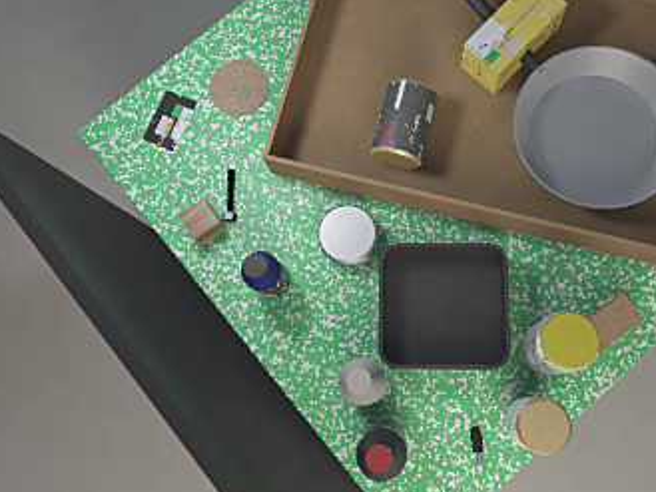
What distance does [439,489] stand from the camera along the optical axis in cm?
98.0

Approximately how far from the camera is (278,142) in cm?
105.5

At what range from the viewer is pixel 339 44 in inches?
44.03

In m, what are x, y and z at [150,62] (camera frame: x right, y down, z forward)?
(-0.450, -0.467, 1.901)

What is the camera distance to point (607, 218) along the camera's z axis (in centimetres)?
101.9

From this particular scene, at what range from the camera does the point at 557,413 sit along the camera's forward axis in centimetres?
86.5

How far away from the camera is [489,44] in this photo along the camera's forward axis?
1.011 meters

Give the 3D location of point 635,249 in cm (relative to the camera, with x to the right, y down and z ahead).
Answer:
(40.5, 0.5, 95.4)

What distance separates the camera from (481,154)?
3.474 feet

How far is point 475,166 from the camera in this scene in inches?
41.59

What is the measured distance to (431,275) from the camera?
1.033 m

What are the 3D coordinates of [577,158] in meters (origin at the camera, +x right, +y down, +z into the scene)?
(0.357, -0.125, 1.037)
